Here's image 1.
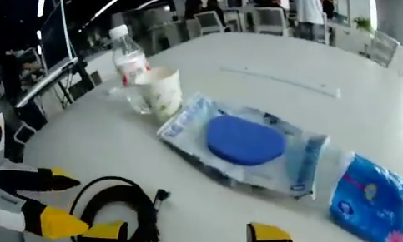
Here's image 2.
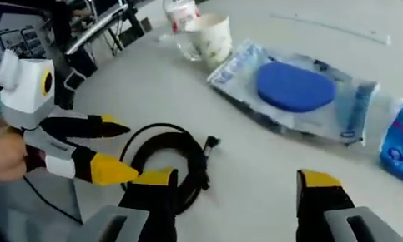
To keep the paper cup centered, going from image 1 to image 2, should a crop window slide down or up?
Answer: Up
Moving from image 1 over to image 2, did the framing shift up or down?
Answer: Down
